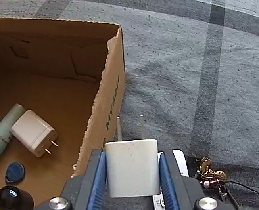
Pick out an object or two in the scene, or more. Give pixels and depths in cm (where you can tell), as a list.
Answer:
- open cardboard box (115, 73)
- white charger (132, 168): 11.9 cm
- keys (211, 174): 28.7 cm

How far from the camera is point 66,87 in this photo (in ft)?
1.156

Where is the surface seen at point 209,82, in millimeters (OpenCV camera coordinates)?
(118, -33, 349)

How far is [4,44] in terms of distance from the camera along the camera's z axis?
316 mm

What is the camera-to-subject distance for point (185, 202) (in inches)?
3.11

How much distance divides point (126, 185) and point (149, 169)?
0.014 metres

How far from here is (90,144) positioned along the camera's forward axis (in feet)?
0.668

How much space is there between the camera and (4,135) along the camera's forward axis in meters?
0.296

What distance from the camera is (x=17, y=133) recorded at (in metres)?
0.292

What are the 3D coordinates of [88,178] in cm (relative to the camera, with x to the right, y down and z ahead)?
(-1.7, 3.0, 9.7)

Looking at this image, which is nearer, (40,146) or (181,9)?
(40,146)

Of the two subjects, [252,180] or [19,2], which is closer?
[252,180]

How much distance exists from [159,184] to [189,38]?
1.058ft

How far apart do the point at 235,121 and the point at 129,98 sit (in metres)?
0.153

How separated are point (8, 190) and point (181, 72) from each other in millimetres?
285

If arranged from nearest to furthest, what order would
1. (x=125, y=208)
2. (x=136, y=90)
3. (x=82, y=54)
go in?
(x=125, y=208), (x=82, y=54), (x=136, y=90)

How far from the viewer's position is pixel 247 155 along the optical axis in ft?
0.960

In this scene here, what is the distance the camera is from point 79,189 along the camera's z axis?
91mm
